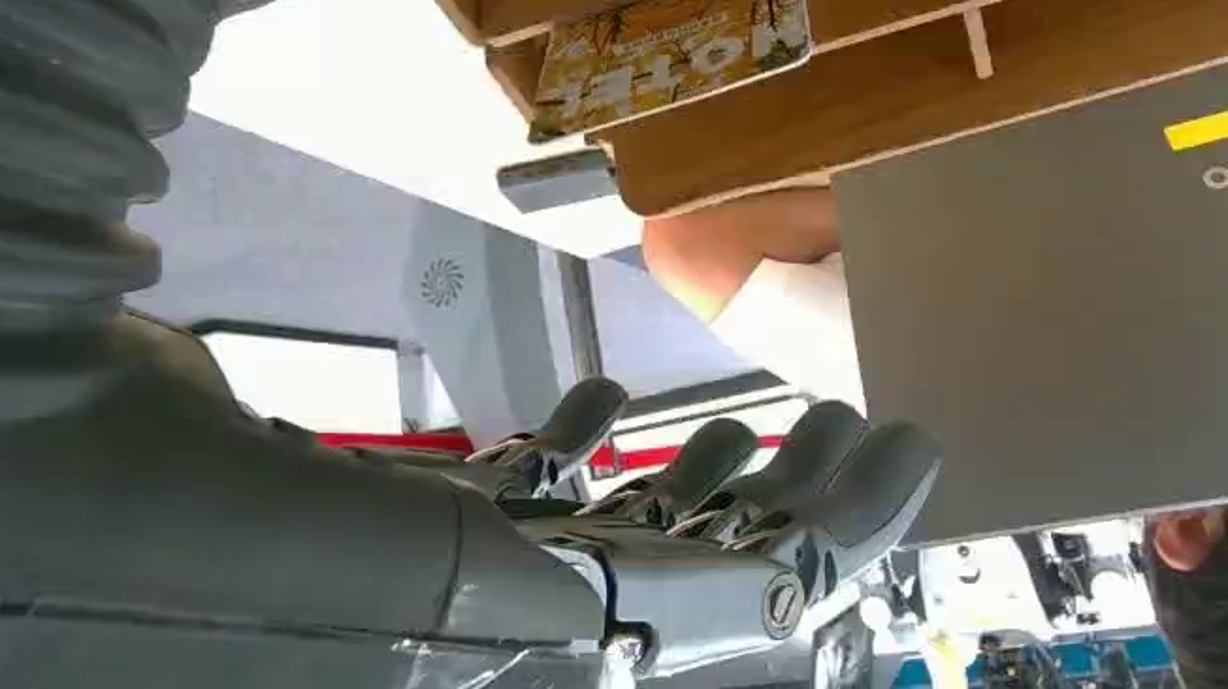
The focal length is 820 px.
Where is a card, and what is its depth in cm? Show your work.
Pixel: (705, 38)
Edge pixels: (538, 92), (807, 5)
Size in pixels = sqrt((807 - 538)**2 + (92 - 5)**2) = 283 px
Real size ~ 5.5 cm
Depth = focal length * real size / size in pixels = 820 * 5.5 / 283 = 15.9 cm
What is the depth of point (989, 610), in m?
1.901
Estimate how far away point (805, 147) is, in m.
0.205
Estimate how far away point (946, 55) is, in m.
0.200
